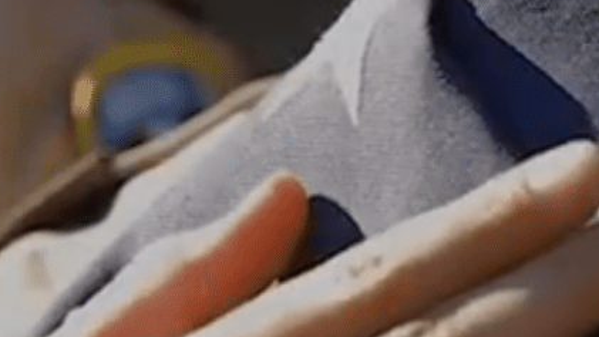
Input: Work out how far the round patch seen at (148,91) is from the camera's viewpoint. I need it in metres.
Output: 0.962 metres
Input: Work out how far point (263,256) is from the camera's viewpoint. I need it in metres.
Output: 0.661 metres
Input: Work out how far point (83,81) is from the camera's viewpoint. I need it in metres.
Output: 0.960 metres
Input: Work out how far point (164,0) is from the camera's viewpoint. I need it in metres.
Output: 1.003 metres
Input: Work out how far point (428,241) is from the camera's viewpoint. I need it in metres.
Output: 0.634 metres
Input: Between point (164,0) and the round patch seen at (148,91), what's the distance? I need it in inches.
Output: 1.9 inches
